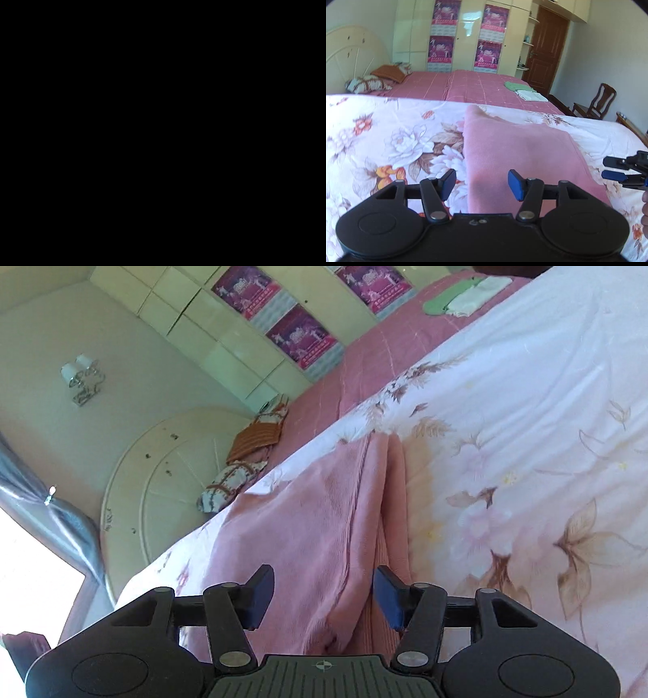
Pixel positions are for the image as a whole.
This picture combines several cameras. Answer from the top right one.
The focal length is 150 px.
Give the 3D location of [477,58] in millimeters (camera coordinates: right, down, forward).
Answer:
(-82, -1208, 2089)

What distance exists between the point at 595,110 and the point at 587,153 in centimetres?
232.5

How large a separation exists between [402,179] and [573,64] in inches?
132.43

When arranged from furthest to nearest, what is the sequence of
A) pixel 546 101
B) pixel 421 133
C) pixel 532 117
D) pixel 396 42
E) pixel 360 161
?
pixel 396 42 > pixel 546 101 > pixel 532 117 > pixel 421 133 > pixel 360 161

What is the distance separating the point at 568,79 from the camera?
8.656ft

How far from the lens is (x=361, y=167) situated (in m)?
0.184

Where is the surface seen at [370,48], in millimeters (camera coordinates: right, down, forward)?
(-1205, -942, 1056)

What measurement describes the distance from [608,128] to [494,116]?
54.0 centimetres

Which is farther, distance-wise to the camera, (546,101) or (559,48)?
(559,48)

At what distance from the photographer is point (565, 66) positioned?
266.6 cm

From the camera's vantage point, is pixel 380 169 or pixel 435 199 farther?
pixel 380 169

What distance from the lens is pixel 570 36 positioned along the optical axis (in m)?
2.293

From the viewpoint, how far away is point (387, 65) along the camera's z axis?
126.6cm

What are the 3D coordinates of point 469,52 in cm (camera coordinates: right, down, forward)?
(-20.9, -128.0, 200.7)

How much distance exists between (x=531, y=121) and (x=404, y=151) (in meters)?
0.322

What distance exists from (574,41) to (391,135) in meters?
3.516

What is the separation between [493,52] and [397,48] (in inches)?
59.02

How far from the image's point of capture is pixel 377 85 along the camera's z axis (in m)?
0.954

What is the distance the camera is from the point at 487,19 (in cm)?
171.2

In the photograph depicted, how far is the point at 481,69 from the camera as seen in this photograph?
220.4 centimetres

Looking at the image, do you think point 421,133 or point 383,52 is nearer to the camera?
point 421,133

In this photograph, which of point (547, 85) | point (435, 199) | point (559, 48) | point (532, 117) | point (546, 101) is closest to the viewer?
point (435, 199)

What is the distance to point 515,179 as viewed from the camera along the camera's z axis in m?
0.116
